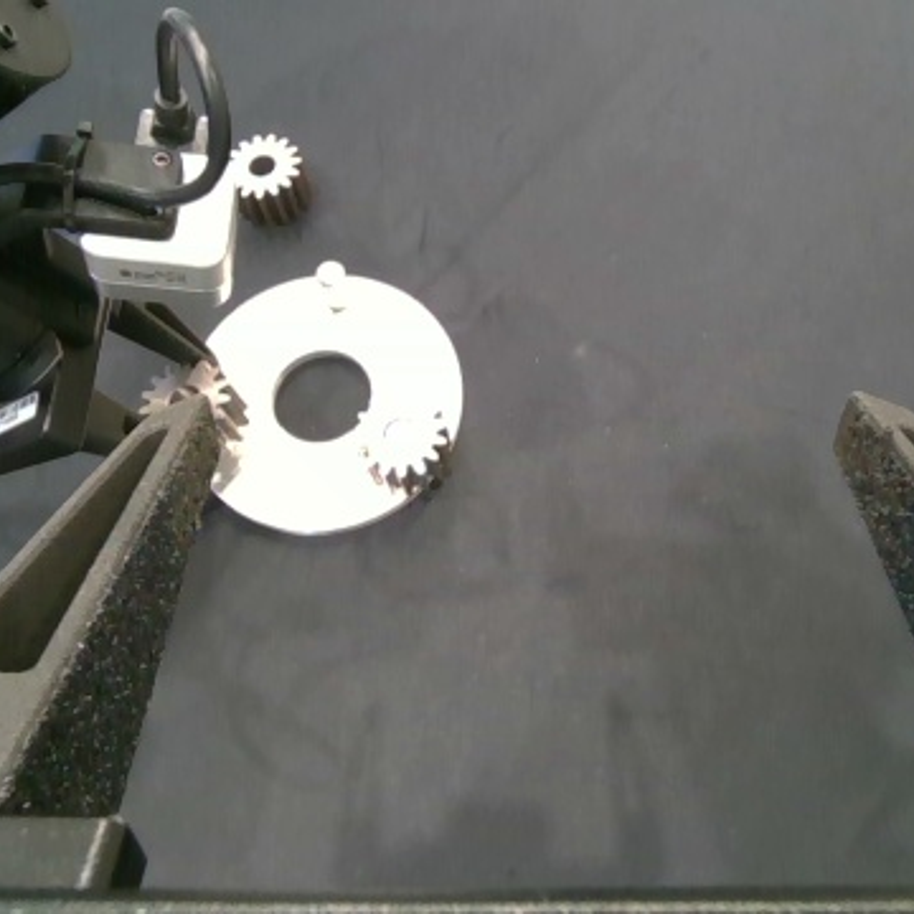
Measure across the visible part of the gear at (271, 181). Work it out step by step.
Actual span ≈ 5.0 cm
Edges: (264, 135), (279, 223)
Span in pixels = √((279 - 264)² + (223 - 135)²) = 89 px
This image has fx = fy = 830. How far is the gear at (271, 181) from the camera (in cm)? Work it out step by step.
Depth = focal length × actual span / span in pixels = 830 × 5.0 / 89 = 46.6 cm
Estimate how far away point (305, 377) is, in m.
0.416
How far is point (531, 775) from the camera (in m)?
0.344
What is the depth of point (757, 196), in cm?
44.1
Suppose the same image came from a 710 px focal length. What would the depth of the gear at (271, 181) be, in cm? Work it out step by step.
Depth = focal length × actual span / span in pixels = 710 × 5.0 / 89 = 39.9 cm
